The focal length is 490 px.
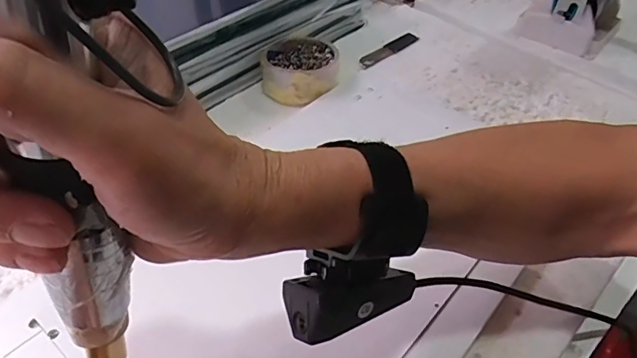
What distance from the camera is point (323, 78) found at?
1.698ft

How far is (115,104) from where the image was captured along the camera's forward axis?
13.2 cm

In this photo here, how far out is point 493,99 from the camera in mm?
545

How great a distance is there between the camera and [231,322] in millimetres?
322

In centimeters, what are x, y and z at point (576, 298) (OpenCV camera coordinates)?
(19.3, 8.9, 36.3)

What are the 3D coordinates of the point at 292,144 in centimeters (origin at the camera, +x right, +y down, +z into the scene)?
(-2.7, -3.6, 50.0)

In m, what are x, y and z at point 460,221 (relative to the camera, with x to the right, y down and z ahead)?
(0.070, 0.021, 0.240)

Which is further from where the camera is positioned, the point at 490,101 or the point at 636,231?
the point at 490,101

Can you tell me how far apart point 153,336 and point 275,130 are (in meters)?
0.248

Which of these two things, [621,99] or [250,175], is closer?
[250,175]

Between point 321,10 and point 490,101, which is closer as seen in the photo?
point 490,101

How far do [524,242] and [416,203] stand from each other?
8.4 centimetres

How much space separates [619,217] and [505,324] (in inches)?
4.61

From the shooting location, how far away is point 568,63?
611 millimetres

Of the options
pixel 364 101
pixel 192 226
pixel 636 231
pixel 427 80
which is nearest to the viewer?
pixel 192 226

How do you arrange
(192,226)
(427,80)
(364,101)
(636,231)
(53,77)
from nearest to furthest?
(53,77)
(192,226)
(636,231)
(364,101)
(427,80)

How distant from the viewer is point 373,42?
62.9 centimetres

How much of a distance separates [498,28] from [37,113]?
2.178ft

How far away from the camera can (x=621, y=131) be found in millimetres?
284

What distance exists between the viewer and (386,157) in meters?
0.229

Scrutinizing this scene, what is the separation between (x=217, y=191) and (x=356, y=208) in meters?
0.070

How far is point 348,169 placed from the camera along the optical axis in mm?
208

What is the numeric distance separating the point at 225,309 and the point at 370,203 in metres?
0.161
